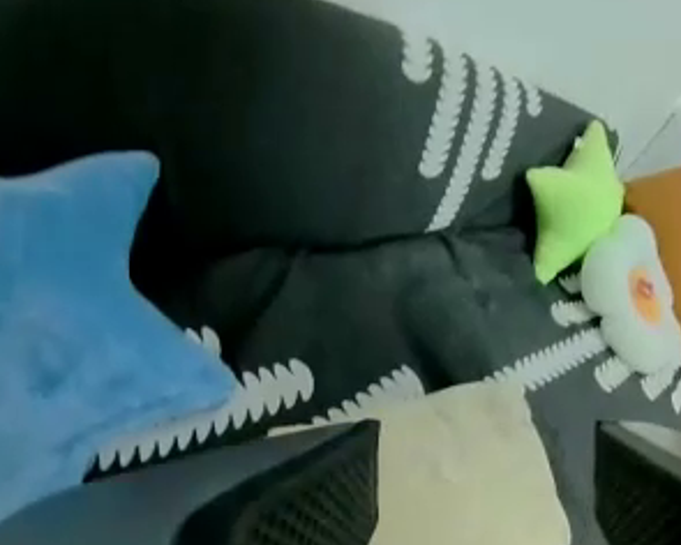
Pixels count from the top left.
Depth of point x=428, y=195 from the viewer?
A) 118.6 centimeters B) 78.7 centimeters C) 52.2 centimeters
C)

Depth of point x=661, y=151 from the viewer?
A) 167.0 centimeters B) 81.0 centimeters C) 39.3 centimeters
B)

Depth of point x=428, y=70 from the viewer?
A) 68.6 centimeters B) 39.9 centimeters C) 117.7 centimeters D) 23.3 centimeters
B)

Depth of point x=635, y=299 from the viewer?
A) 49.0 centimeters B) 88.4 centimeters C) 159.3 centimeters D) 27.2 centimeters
A)

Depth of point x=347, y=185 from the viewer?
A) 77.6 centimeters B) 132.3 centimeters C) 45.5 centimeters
C)

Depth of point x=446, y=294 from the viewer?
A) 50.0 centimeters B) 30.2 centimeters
A)

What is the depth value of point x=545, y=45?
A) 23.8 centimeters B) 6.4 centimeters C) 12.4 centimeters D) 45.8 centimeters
D)

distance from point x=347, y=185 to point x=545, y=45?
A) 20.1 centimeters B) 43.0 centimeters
B)

